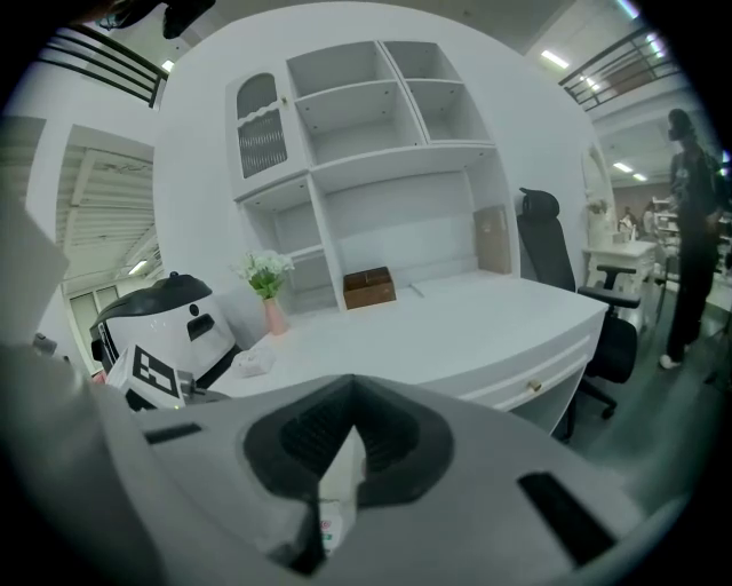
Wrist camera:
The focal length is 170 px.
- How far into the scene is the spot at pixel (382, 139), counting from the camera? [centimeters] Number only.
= 61.9
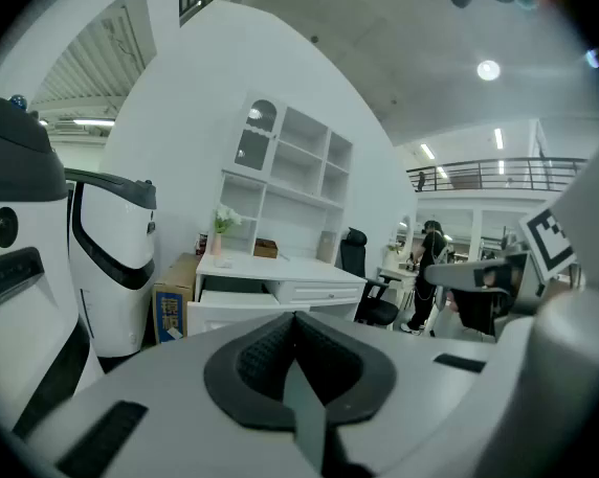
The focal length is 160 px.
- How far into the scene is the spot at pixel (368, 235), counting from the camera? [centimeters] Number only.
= 180.8
